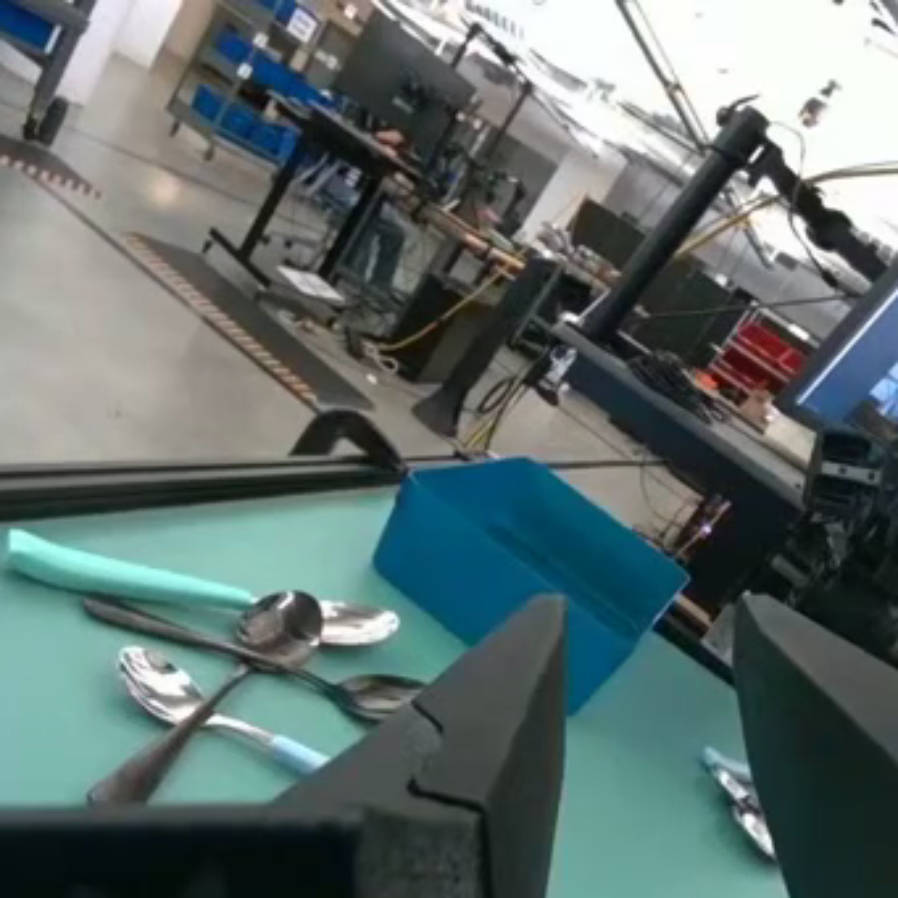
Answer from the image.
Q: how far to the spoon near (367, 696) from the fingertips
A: 347 mm
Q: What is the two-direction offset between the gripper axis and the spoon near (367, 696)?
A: 115 mm to the left and 190 mm down
